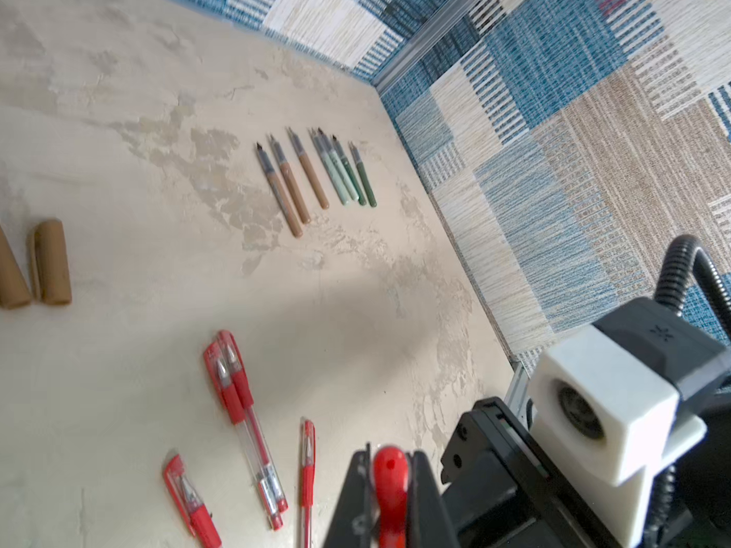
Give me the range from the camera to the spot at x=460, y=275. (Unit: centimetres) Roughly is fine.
76

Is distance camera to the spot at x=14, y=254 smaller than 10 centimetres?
no

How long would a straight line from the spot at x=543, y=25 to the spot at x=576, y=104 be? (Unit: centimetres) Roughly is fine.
16

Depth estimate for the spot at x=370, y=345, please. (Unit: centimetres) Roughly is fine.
46

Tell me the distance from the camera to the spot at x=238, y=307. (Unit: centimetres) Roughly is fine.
35

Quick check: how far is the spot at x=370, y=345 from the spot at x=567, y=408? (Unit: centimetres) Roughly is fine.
36

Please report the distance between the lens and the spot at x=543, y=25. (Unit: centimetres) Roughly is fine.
66

